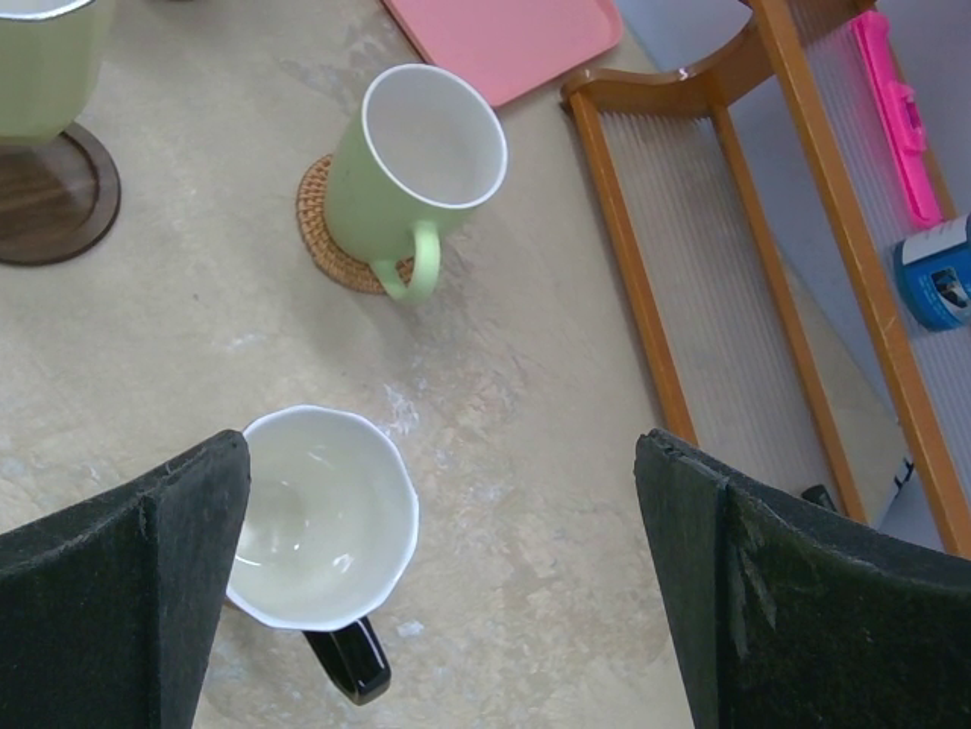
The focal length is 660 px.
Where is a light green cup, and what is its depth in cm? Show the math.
Location: (421, 155)
Opposite edges: (356, 258), (467, 84)
Apparent size = √((467 − 356)² + (258 − 84)²) = 206 px
Physical size ≈ 11.4 cm
Distance from the camera = focal length × physical size / apparent size = 660 × 11.4 / 206 = 36.5 cm
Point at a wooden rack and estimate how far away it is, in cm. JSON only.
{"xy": [675, 102], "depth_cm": 56.6}
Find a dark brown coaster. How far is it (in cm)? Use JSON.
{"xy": [18, 201], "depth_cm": 33.1}
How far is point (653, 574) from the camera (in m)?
0.458
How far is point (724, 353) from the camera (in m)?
0.544
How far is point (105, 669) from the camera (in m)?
0.087
